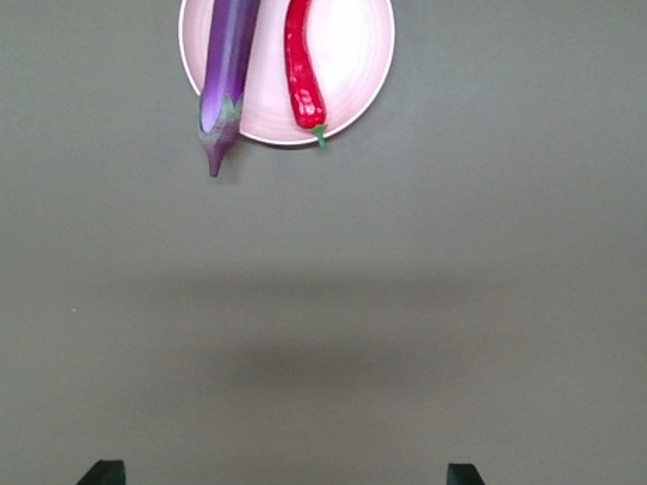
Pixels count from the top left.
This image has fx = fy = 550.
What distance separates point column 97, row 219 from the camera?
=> 55.5 centimetres
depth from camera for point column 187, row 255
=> 56.0 centimetres
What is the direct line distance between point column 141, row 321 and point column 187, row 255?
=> 8.8 centimetres
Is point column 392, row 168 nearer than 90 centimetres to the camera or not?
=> yes
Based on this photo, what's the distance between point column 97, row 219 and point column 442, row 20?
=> 39.4 centimetres
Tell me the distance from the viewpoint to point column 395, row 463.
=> 58.6 centimetres
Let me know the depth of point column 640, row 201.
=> 54.8 centimetres
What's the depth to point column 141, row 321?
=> 56.9 centimetres
